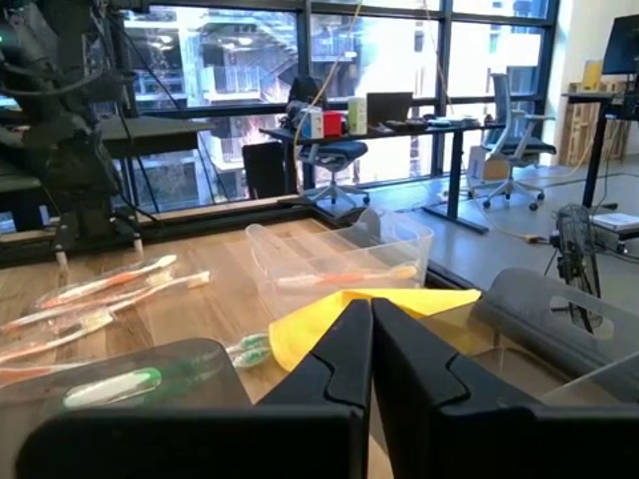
Question: For alignment with the yellow cloth @ 297,330, what lateral step should the arm take, in centimeters?
Answer: Left: 4.4 cm.

Question: remaining TCP advance to the yellow cloth @ 297,330, in centimeters?
Answer: 23.8 cm.

